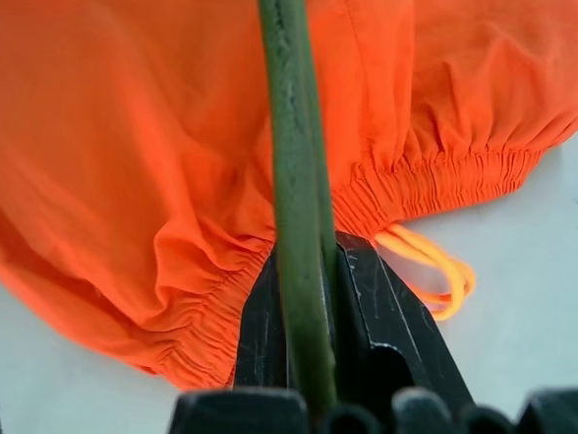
Estimate the camera's range to the surface at column 39, row 396. Measure in m.
Around 0.168 m.
Need the farther of the surface at column 59, row 151 and the surface at column 375, row 266 from the camera.
The surface at column 59, row 151, it's more distant.
Find the real distance, not the image one, between the surface at column 117, row 265 and the surface at column 39, row 396. Measure in m.
It's about 0.072 m.
Order the surface at column 456, row 206 and the surface at column 354, row 41 by distance to the camera: which is closest?
Pretty sure it's the surface at column 354, row 41.
Can you tell how far the surface at column 117, row 265 is from the camera? Measure in m.
It's roughly 0.156 m from the lens.
Distance of the surface at column 111, row 284 from camera < 0.1 m?
no
